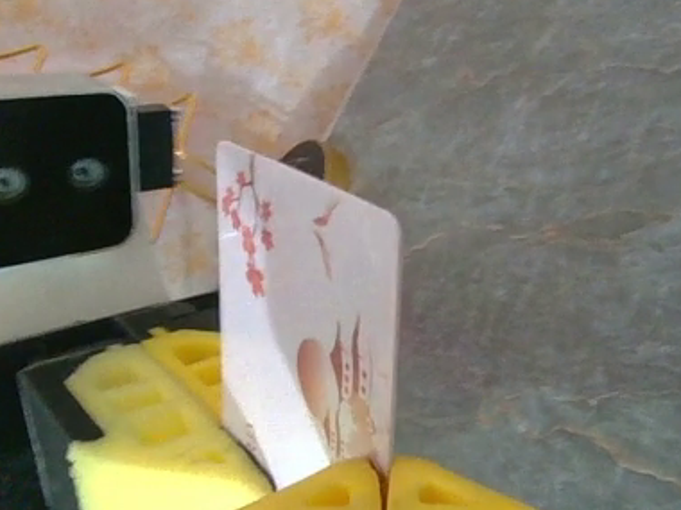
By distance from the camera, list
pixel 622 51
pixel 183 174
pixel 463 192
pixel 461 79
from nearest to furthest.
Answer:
pixel 622 51 < pixel 463 192 < pixel 461 79 < pixel 183 174

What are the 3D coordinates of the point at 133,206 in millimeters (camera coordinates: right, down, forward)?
(-54, -13, 189)

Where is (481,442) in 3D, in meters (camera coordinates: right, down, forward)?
(0.069, 0.092, 0.340)

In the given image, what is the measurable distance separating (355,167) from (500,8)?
0.555ft

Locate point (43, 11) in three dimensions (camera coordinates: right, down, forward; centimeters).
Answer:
(-25.9, -21.3, 62.1)

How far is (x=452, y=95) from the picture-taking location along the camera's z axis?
495 mm

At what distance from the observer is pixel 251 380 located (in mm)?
122

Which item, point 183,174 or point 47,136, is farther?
point 183,174

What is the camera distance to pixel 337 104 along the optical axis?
0.664 metres

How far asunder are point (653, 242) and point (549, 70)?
15.5 cm

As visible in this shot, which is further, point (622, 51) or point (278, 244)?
point (622, 51)

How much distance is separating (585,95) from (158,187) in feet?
0.893

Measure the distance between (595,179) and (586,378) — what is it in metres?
0.104

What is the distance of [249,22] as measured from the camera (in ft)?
2.260

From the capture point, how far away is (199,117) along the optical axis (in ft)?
2.287

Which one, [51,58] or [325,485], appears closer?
[325,485]

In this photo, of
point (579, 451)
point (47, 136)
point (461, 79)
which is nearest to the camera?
point (47, 136)

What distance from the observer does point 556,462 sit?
0.299 m

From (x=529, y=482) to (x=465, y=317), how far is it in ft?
0.344

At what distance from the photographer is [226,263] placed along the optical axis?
0.126m

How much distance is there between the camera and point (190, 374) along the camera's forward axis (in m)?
0.152

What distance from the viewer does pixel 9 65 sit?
2.047ft

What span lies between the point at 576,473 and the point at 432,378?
0.114 m
